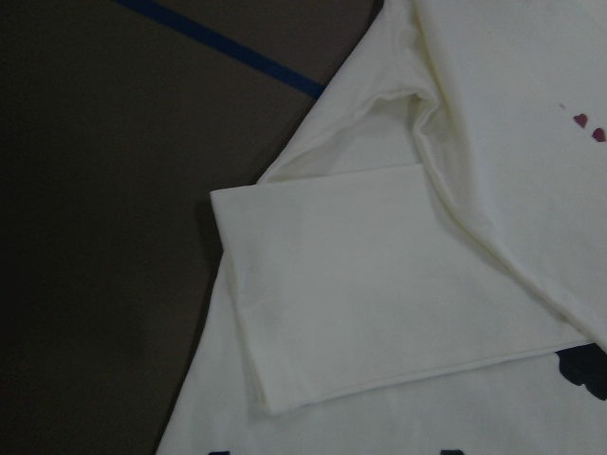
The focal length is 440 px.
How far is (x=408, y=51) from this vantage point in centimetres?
28.0

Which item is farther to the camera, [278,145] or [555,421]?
[555,421]

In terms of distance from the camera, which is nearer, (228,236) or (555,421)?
(228,236)

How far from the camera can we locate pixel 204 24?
23.6 cm

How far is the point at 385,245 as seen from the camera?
25.6 cm

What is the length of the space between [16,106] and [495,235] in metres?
0.273

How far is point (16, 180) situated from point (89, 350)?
82mm

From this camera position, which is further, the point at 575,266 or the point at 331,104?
the point at 575,266

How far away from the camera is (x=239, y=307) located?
0.724ft

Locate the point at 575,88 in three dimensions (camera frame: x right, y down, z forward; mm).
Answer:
(205, -107, 333)

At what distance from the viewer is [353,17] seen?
0.271m

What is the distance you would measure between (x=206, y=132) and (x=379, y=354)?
152 mm

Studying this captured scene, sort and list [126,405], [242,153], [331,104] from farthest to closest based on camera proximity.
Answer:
[331,104], [242,153], [126,405]

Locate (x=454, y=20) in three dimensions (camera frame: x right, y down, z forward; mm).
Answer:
(102, -143, 299)

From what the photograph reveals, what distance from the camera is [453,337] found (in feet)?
0.863

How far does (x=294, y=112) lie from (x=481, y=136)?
0.430ft

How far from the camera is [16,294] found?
0.189m

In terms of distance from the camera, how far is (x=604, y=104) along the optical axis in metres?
0.342

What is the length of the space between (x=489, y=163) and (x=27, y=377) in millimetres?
283

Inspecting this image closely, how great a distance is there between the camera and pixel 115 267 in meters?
0.204

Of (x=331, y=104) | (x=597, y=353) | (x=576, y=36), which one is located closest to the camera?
(x=331, y=104)

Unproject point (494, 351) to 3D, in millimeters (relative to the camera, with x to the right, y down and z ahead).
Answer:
(117, 74, 271)

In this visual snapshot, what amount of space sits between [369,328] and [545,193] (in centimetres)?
16.5
